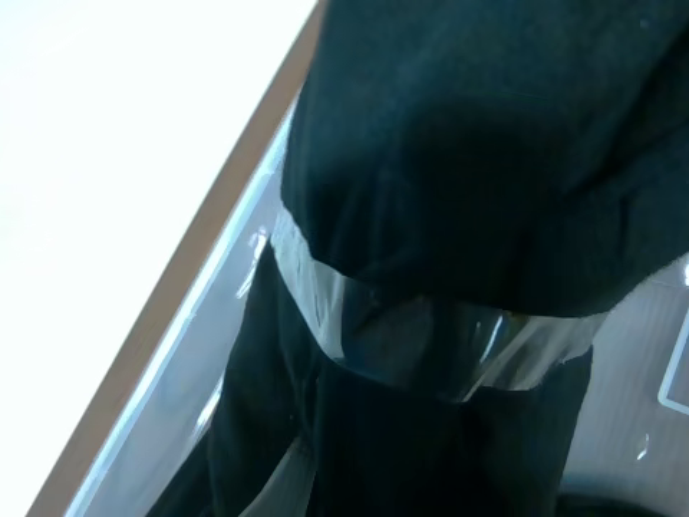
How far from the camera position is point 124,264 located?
0.46 metres

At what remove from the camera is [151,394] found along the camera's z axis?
1.361ft

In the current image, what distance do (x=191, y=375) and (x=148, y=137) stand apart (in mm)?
224

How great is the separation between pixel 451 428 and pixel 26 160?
16.65 inches

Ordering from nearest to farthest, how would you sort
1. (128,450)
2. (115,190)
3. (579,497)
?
(579,497)
(128,450)
(115,190)

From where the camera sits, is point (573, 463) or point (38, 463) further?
point (38, 463)

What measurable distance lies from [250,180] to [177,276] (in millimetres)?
118

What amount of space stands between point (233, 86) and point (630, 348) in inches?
17.16

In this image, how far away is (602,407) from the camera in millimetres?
228

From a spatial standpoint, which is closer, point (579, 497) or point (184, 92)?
point (579, 497)

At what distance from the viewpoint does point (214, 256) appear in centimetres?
44.8

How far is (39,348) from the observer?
421mm

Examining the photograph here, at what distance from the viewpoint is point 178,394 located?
39.8cm

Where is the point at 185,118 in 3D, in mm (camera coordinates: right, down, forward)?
(-156, -138, 467)

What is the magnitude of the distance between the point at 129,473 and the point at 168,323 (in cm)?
12.8

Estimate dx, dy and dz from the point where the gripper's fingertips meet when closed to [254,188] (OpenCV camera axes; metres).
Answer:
(-0.090, -0.101, 0.361)

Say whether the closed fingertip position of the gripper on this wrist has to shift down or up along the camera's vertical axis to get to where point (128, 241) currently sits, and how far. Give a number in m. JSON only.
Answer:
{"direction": "up", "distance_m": 0.050}

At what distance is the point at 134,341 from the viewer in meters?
0.46

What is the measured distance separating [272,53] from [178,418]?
38.5 centimetres

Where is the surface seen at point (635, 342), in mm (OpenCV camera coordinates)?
(149, 43, 231)

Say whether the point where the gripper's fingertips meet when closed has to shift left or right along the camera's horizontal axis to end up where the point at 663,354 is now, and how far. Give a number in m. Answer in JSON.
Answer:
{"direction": "right", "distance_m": 0.155}

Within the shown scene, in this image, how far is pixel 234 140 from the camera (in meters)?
0.51

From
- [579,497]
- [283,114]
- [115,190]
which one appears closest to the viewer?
[579,497]

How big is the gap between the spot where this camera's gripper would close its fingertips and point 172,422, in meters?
0.34

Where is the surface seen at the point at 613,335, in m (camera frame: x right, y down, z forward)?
(0.142, 0.040, 0.237)

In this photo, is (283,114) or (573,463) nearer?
(573,463)

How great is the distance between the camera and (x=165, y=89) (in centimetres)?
44.6
